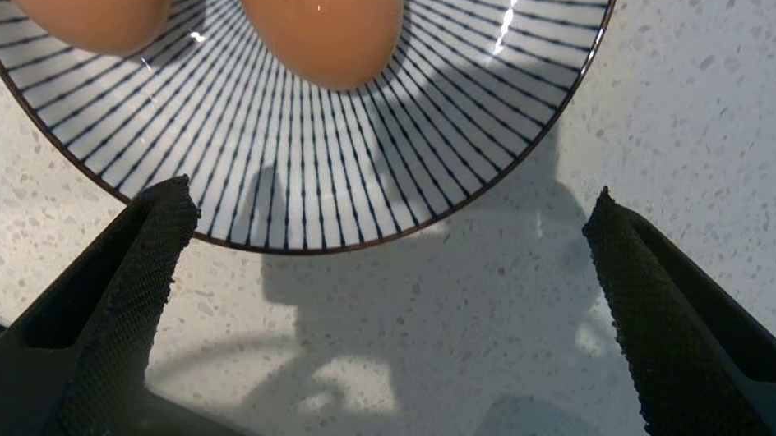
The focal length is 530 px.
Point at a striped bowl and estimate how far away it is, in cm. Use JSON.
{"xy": [328, 169], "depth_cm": 18.6}
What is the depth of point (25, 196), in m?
0.20
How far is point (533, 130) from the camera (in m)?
0.17
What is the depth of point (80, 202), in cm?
19.9
